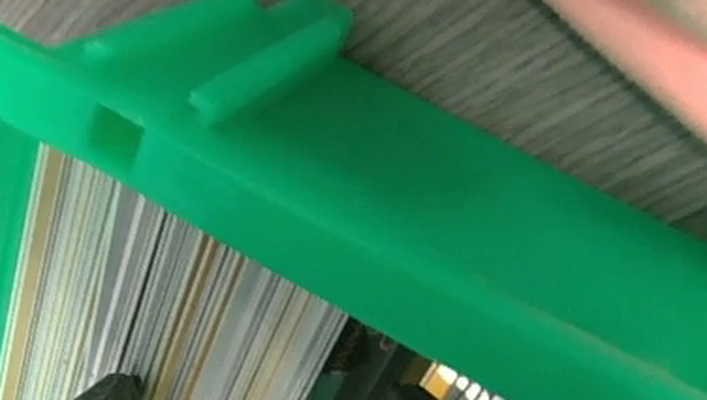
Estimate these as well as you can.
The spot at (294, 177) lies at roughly 95 millimeters from the camera.
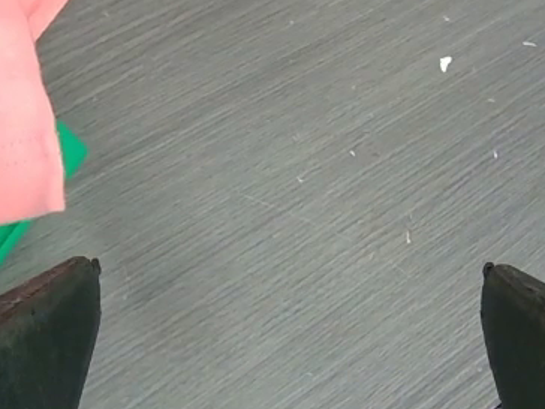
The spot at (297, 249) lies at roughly 344 millimeters from the camera.
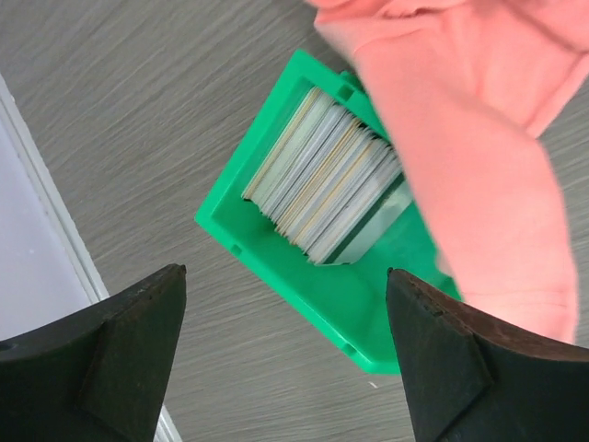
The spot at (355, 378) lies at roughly 322 millimeters from the camera.
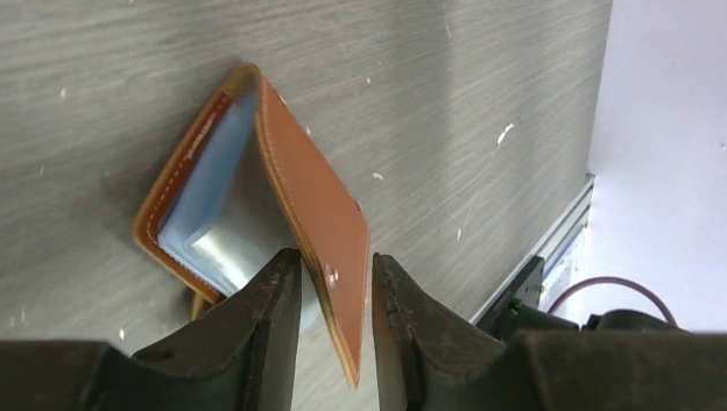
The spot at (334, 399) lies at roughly 278 millimeters from the camera.
